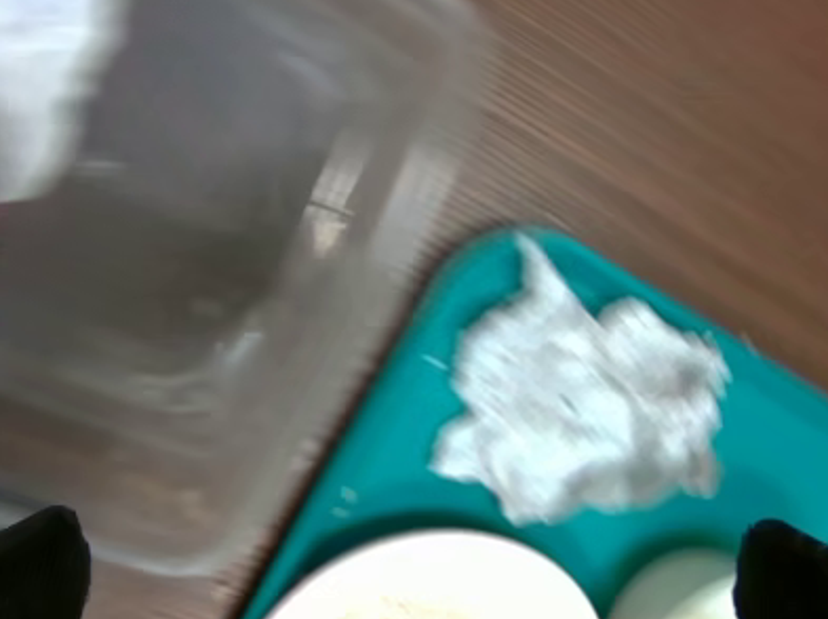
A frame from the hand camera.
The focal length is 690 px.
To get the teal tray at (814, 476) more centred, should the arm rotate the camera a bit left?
No.
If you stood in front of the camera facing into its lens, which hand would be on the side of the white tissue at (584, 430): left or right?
Left.
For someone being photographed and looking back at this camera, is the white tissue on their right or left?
Left.
